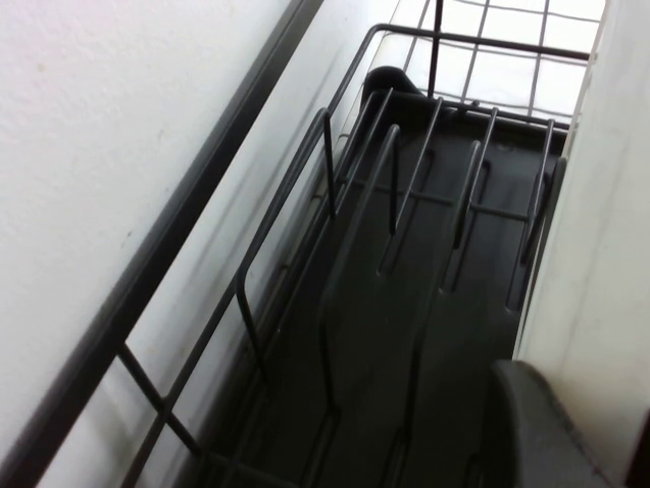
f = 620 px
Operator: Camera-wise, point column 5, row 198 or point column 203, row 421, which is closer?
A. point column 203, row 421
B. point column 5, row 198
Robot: B
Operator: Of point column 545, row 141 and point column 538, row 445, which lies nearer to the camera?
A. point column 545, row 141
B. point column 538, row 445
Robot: B
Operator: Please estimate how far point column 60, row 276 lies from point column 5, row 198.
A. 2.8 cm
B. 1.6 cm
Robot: A
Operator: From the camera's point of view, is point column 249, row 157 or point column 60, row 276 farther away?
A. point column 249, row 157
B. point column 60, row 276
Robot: A
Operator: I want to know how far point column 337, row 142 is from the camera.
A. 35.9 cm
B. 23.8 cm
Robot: A
